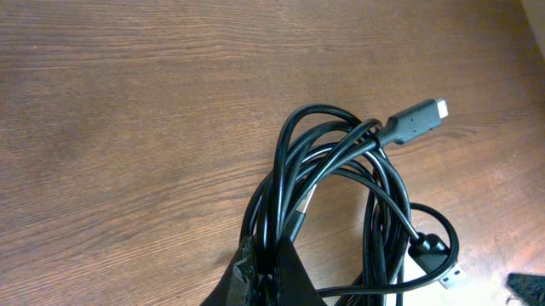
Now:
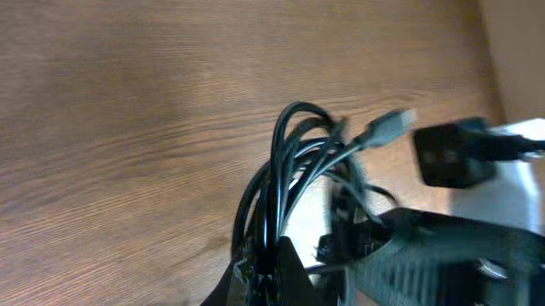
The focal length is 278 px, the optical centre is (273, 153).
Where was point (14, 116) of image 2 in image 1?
[102, 165]
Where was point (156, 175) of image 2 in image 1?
[211, 216]
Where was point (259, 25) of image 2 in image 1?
[303, 75]
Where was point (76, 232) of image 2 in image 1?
[142, 267]
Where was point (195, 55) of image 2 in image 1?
[246, 106]
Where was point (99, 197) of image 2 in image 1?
[162, 235]
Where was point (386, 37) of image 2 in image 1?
[429, 76]
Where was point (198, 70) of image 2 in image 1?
[249, 119]
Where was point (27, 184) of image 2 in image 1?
[108, 222]
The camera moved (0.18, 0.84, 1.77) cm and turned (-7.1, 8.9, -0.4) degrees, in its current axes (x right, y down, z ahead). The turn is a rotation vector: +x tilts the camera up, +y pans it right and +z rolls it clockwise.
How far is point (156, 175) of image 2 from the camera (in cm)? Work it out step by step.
Match in image 1: (211, 216)
Lens distortion: small
Without the rotation = (211, 216) rotated by (7.1, -8.9, 0.4) degrees = (165, 182)
Parallax in x = 165 − 156 = 9 px, too small to triangulate
Estimated depth ≈ 25.7 cm
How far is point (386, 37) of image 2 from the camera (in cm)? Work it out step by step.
Match in image 1: (429, 76)
Lens distortion: small
Without the rotation = (429, 76) rotated by (7.1, -8.9, 0.4) degrees = (382, 45)
Parallax in y = 45 − 37 = 8 px, too small to triangulate
Estimated depth ≈ 47.2 cm
